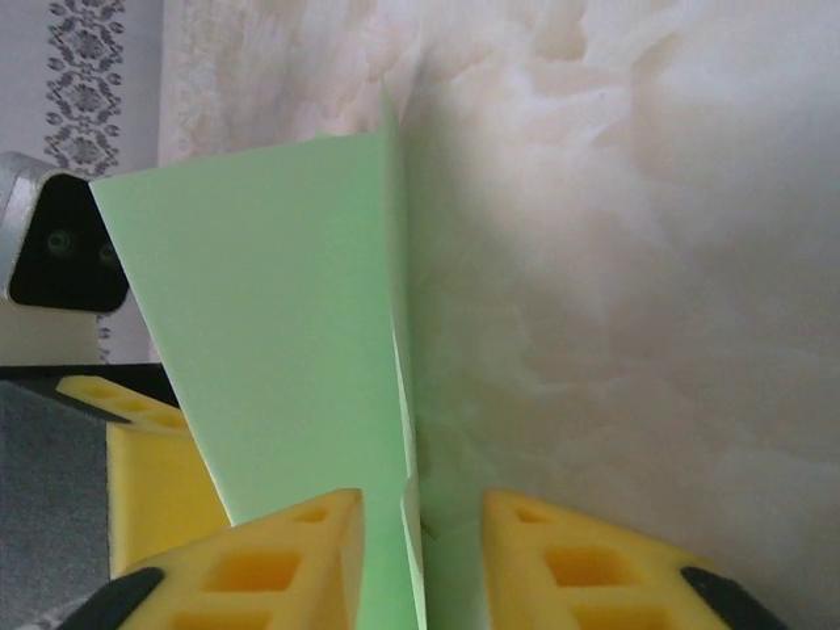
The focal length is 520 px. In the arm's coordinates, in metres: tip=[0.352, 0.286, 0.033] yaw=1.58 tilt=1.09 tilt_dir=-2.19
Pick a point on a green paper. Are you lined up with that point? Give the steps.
Green paper: pixel (264, 255)
Spot straight below the gripper: (513, 498)
Offset right in the image ~ -0.027 m
Offset up in the image ~ 0.050 m
Image right, in the arm's axes = (cos(yaw), sin(yaw)) = (cos(1.58), sin(1.58)) = (-0.009, 1.000)
Image up, in the arm's axes = (-sin(yaw), cos(yaw)) = (-1.000, -0.009)
Move = offset right * image right + offset up * image up = -0.027 * (-0.009, 1.000) + 0.050 * (-1.000, -0.009) = (-0.050, -0.027) m
Goal = tip + move = (0.352, 0.286) + (-0.050, -0.027) = (0.302, 0.259) m
Length of the move = sqrt((-0.050)**2 + (-0.027)**2) = 0.057 m
Lined up (within 0.02 m)? 0.057 >= 0.02, so no
